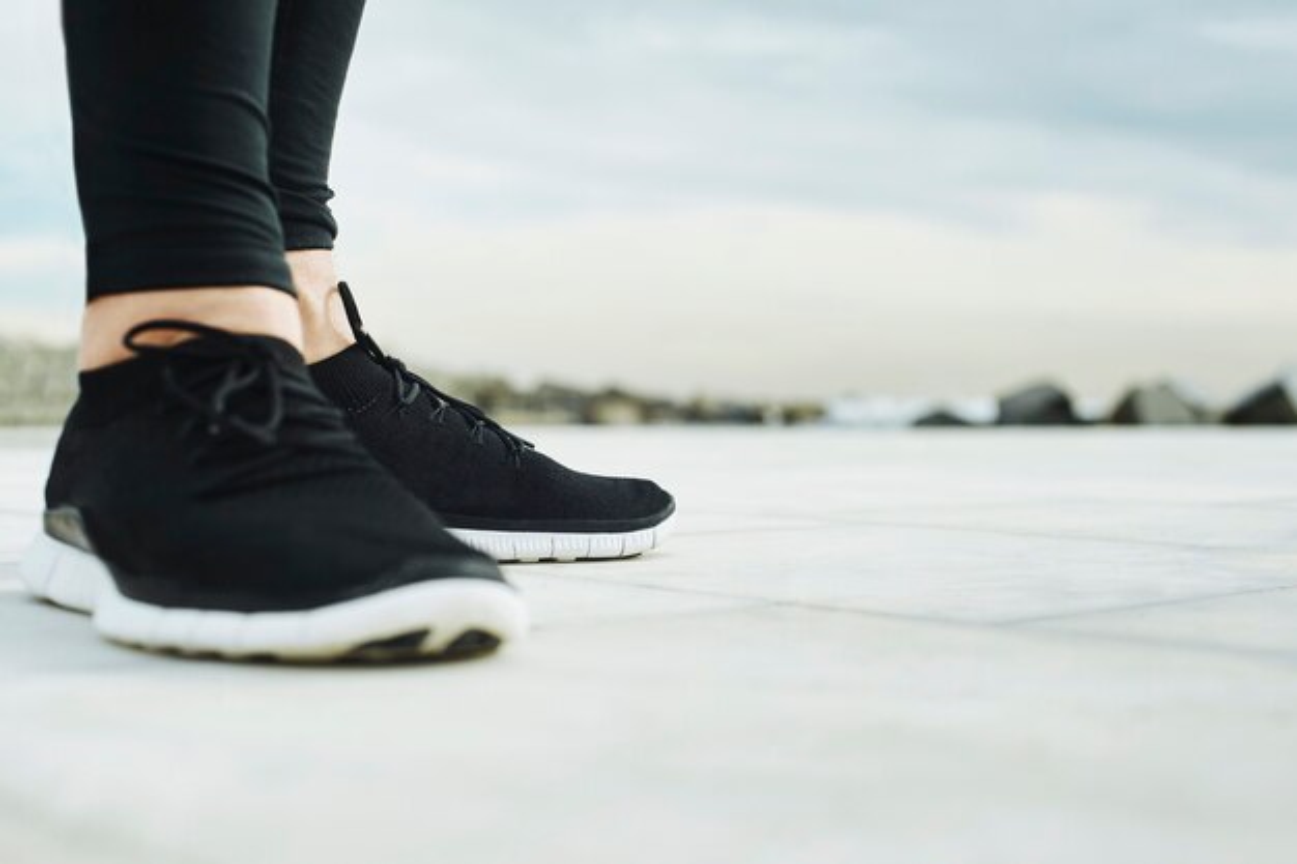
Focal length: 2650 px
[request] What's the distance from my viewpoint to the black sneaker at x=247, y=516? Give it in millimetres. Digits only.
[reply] 1208
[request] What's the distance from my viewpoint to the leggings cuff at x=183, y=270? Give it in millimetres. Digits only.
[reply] 1259
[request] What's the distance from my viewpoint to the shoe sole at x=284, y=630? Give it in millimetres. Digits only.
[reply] 1153
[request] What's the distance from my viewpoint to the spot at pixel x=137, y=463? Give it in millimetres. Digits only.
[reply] 1253
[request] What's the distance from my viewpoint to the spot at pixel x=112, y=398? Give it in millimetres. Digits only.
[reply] 1285
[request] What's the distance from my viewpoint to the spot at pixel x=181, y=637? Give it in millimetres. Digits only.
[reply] 1181
